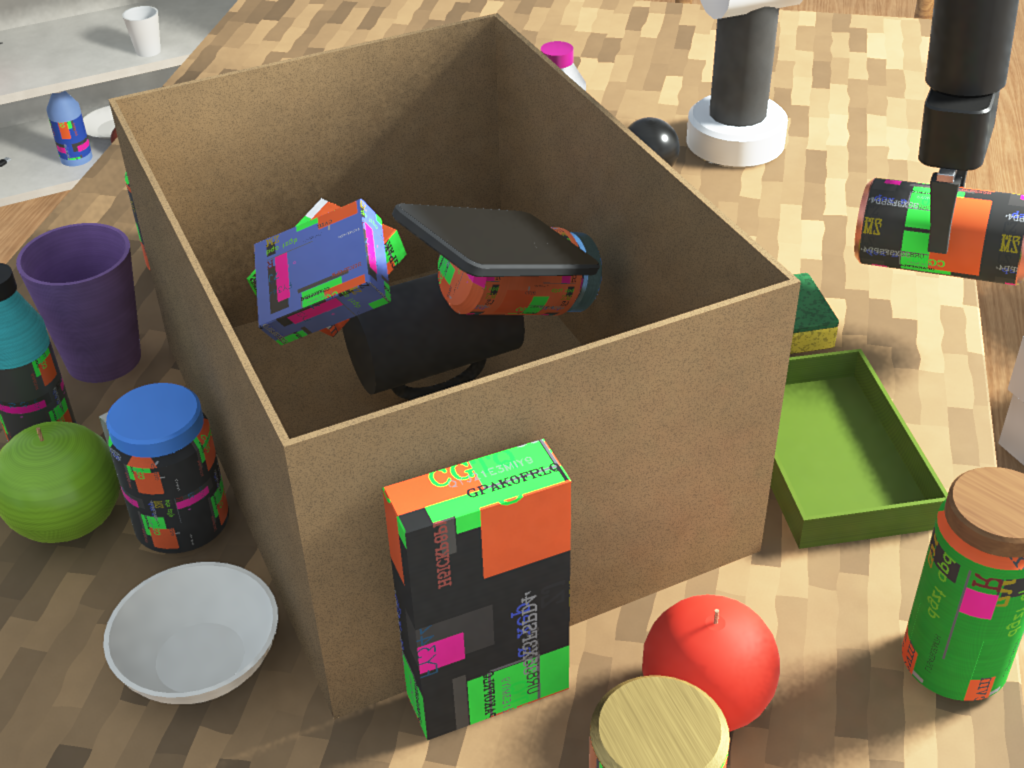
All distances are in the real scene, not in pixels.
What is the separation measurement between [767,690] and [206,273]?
547mm

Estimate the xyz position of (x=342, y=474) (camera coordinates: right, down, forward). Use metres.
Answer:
(-0.085, 0.046, 0.651)

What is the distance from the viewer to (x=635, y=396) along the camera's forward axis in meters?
0.714

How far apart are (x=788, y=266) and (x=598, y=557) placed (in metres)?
0.427

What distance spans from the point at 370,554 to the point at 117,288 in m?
0.382

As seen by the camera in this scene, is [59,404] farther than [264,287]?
Yes

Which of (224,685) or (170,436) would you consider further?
(170,436)

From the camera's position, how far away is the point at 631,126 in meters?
1.200

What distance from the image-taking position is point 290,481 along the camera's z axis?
639 mm

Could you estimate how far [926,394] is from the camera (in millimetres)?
978

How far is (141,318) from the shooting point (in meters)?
1.073

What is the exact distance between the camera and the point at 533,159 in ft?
3.305

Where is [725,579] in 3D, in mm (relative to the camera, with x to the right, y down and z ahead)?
(139, 127, 842)

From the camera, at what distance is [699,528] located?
0.814 meters

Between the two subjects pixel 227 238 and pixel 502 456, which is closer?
pixel 502 456

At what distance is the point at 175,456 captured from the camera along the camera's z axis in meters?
0.815

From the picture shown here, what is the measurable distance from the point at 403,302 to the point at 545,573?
0.888 feet
